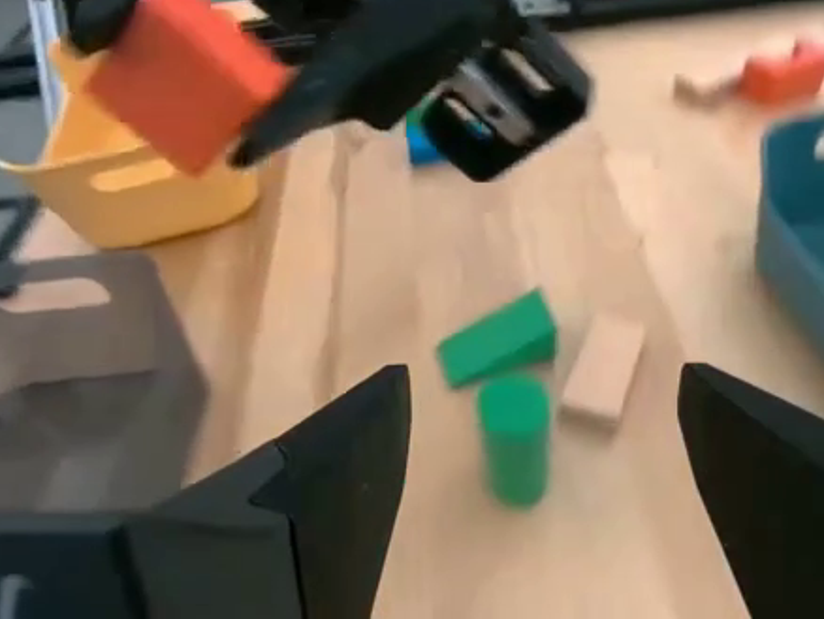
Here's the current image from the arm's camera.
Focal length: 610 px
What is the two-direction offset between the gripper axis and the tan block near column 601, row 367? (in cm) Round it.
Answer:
Right by 5 centimeters and down by 9 centimeters.
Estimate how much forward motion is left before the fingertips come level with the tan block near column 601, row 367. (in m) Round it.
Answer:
About 0.17 meters.
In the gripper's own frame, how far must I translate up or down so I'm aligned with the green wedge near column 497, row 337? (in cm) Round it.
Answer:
Down by 8 centimeters.
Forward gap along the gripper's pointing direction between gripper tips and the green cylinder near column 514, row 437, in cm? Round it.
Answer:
About 10 centimeters.
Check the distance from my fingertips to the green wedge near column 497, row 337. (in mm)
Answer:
About 206 millimeters.
